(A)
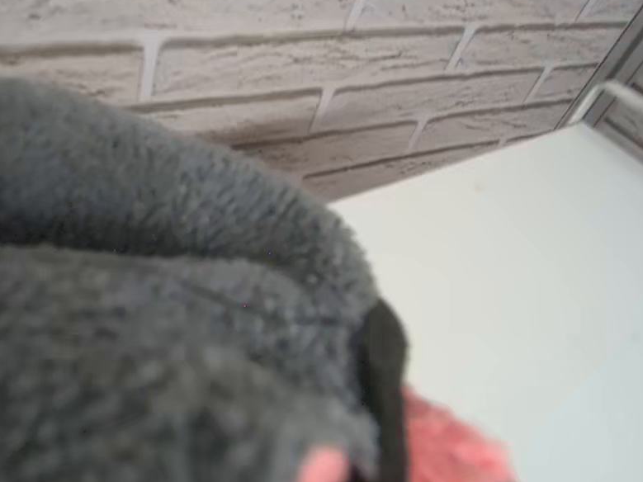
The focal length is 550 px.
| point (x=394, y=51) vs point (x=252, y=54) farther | Point (x=394, y=51) |
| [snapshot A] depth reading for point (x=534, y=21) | 586 millimeters |
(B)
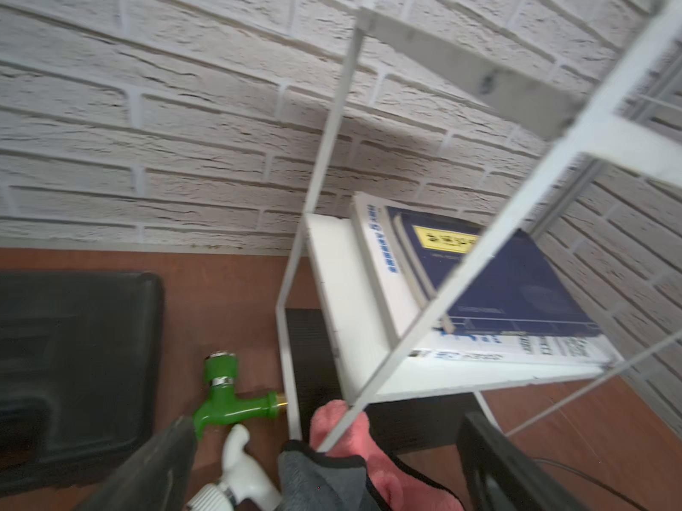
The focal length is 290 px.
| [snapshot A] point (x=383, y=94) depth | 529 millimeters |
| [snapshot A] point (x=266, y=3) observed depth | 386 millimeters |
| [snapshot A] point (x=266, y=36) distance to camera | 404 millimeters |
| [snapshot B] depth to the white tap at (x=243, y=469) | 257 millimeters |
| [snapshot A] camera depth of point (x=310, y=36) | 430 millimeters |
